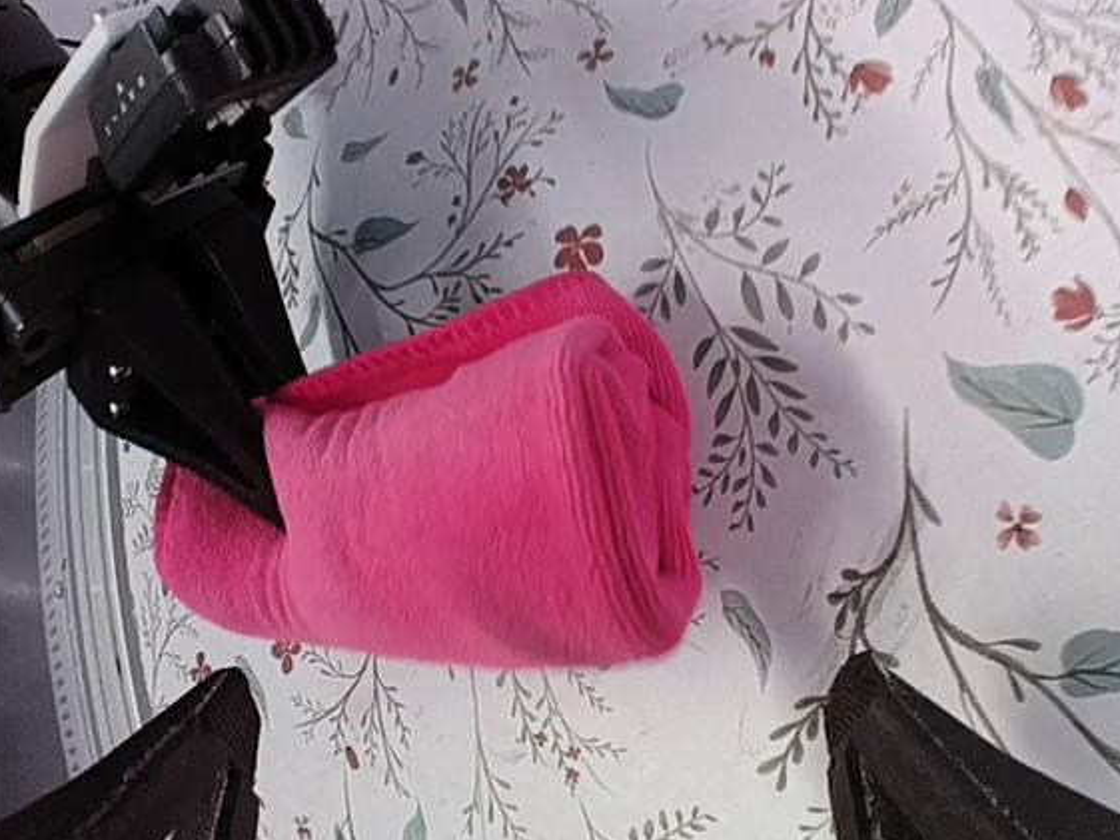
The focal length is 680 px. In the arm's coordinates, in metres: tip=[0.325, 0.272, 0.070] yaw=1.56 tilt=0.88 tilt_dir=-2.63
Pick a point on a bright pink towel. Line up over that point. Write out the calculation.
Bright pink towel: at (484, 475)
Going straight down, the gripper lands at: (685, 653)
Offset right in the picture ≈ -0.012 m
Offset up in the picture ≈ 0.039 m
Picture right, in the arm's axes = (cos(yaw), sin(yaw)) = (cos(1.56), sin(1.56)) = (0.011, 1.000)
Picture up, in the arm's axes = (-sin(yaw), cos(yaw)) = (-1.000, 0.011)
Move = offset right × picture right + offset up × picture up = -0.012 × (0.011, 1.000) + 0.039 × (-1.000, 0.011) = (-0.039, -0.012) m
New position = tip + move = (0.325, 0.272) + (-0.039, -0.012) = (0.286, 0.260) m
Length of the move = √((-0.039)² + (-0.012)²) = 0.041 m
Lined up before moving (within 0.02 m)? 0.041 ≥ 0.02, so no
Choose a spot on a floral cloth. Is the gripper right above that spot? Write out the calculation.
Floral cloth: at (853, 128)
Going straight down, the gripper lands at: (685, 653)
Offset right in the picture ≈ 0.058 m
Offset up in the picture ≈ 0.123 m
Picture right, in the arm's axes = (cos(yaw), sin(yaw)) = (cos(1.56), sin(1.56)) = (0.011, 1.000)
Picture up, in the arm's axes = (-sin(yaw), cos(yaw)) = (-1.000, 0.011)
Move = offset right × picture right + offset up × picture up = 0.058 × (0.011, 1.000) + 0.123 × (-1.000, 0.011) = (-0.122, 0.059) m
New position = tip + move = (0.325, 0.272) + (-0.122, 0.059) = (0.203, 0.331) m
Length of the move = √((-0.122)² + 0.059²) = 0.136 m
Lined up (within 0.02 m)? 0.136 ≥ 0.02, so no
